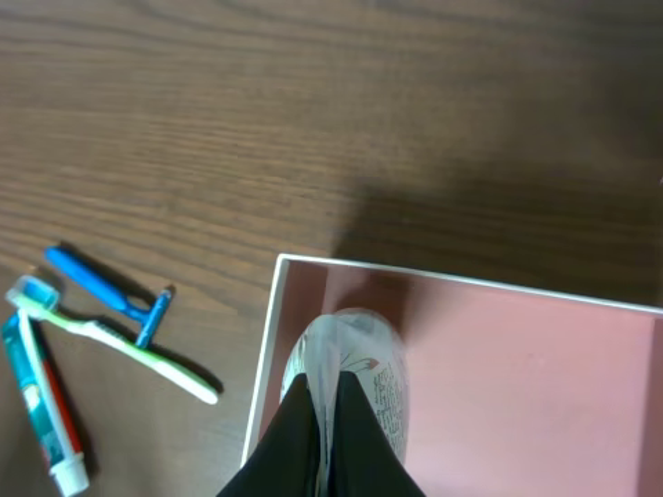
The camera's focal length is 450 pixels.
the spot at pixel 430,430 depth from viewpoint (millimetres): 269
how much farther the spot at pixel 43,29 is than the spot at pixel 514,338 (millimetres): 113
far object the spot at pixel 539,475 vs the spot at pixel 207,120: spot at pixel 207,120
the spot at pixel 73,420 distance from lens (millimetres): 327
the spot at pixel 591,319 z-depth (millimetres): 255
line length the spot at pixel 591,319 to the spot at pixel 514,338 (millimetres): 43
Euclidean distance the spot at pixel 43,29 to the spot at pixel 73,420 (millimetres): 326
